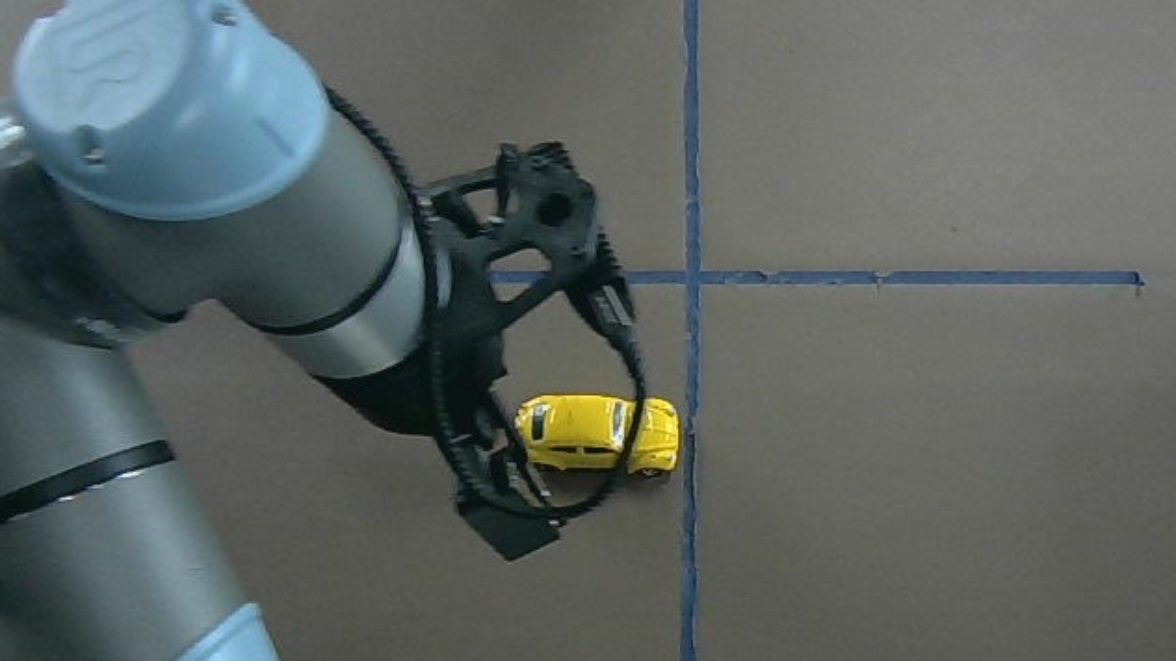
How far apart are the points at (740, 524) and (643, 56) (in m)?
0.371
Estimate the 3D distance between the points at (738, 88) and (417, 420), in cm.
50.2
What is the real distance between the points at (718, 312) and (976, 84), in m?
0.269
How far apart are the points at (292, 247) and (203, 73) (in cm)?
7.0
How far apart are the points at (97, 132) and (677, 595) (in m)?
0.514
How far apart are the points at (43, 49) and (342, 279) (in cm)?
11.3
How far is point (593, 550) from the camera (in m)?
0.830
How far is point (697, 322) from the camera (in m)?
0.887
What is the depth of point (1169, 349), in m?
0.887
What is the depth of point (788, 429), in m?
0.862
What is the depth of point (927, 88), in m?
0.954
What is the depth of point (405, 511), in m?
0.838
